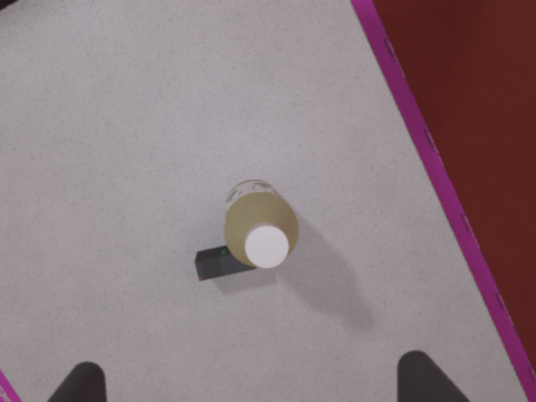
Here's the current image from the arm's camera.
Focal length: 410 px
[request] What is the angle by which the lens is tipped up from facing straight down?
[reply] 10 degrees
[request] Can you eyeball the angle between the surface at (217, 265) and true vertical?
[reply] 90 degrees
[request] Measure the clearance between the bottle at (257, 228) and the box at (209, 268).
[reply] 0.005 m
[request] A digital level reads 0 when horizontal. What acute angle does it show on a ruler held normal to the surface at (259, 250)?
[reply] 90 degrees
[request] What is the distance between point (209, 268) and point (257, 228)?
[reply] 0.144 m
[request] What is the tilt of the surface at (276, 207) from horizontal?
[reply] 61 degrees
